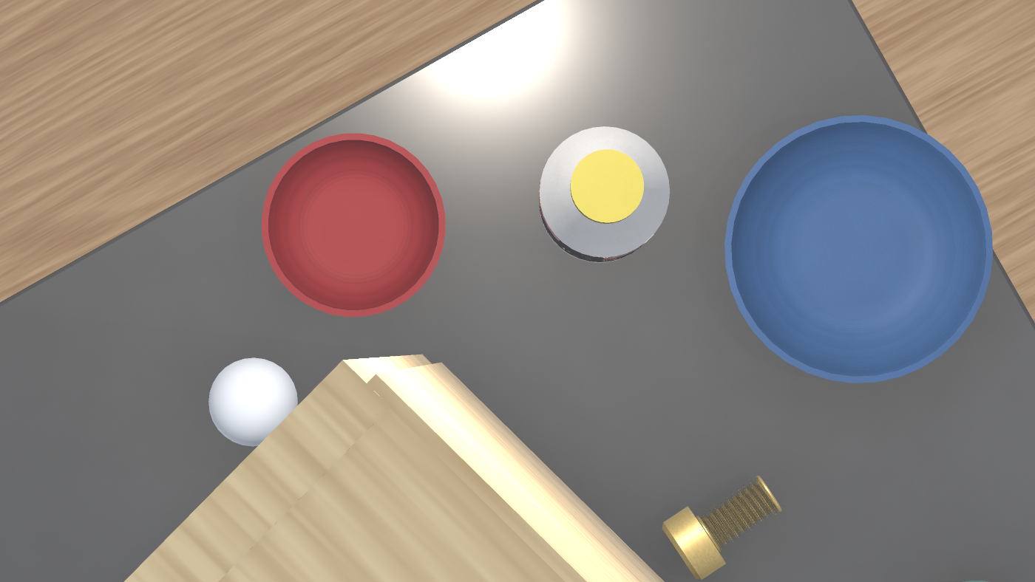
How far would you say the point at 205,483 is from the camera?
1.564 m

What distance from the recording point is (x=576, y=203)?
1.404 meters

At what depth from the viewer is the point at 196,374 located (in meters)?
1.565

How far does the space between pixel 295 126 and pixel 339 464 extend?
147.4 centimetres

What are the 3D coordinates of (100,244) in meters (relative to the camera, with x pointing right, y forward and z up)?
(-0.287, 2.365, 0.032)

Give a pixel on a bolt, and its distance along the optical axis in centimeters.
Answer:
(717, 527), 154.0 centimeters

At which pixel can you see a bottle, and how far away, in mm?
[603,194], 1404 mm

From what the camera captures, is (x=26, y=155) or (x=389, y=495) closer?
(x=389, y=495)

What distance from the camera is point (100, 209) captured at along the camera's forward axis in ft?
7.759

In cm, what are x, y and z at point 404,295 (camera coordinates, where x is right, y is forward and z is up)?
(-5.1, 154.1, -0.2)

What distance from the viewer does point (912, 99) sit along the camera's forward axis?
2.364 metres

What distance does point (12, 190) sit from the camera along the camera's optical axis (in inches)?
93.13

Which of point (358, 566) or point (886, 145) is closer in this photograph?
point (358, 566)

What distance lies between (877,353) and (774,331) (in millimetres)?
48

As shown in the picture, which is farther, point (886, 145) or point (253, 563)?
point (886, 145)

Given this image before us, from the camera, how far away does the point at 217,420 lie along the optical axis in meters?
1.534

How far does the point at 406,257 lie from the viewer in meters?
1.559

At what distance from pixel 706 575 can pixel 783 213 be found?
168mm

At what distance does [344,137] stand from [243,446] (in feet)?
0.488
